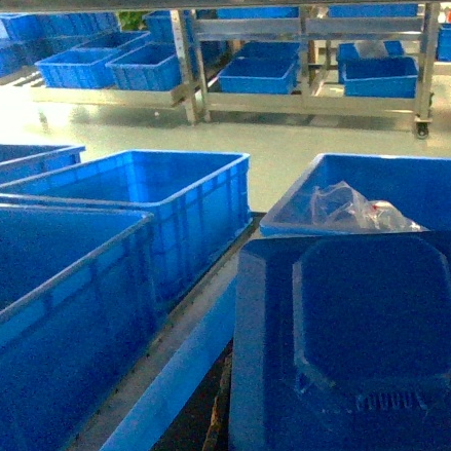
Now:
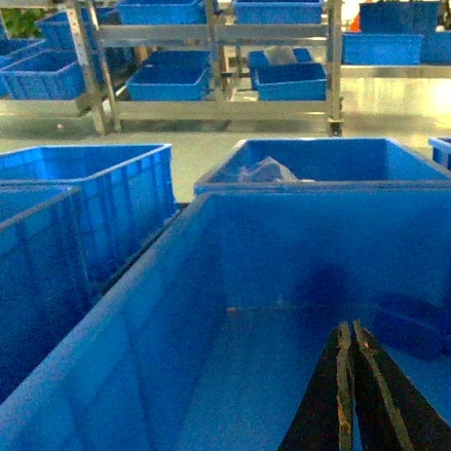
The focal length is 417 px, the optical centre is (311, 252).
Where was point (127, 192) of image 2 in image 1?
[201, 209]
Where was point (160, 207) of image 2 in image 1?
[234, 218]
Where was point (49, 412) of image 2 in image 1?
out of view
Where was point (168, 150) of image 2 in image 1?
[246, 161]
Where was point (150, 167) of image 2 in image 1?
[226, 181]
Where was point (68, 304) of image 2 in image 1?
[134, 330]
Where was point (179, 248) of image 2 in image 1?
[233, 313]
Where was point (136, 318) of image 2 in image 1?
[176, 413]
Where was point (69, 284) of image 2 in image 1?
[137, 310]
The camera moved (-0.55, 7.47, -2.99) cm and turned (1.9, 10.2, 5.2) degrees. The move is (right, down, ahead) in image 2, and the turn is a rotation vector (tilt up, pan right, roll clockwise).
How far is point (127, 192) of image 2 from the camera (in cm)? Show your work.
Match in image 1: (201, 209)
Lens distortion: small
Without the rotation = (201, 209) rotated by (-1.9, -10.2, -5.2) degrees = (114, 235)
Disparity in y = 235 − 192 = 43 px
Pixels from centre = 235 − 252 = -17 px
Depth = (focal length × move down − pixels from centre × move ahead) ÷ disparity = (417 × 7.47 − (-17) × (-2.99)) ÷ 43 = (3114.99 − 50.83) ÷ 43 = 3064.16 ÷ 43 = 71.3 cm
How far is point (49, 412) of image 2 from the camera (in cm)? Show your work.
Match in image 1: out of view, so can't triangulate
Depth ≈ 17.4 cm
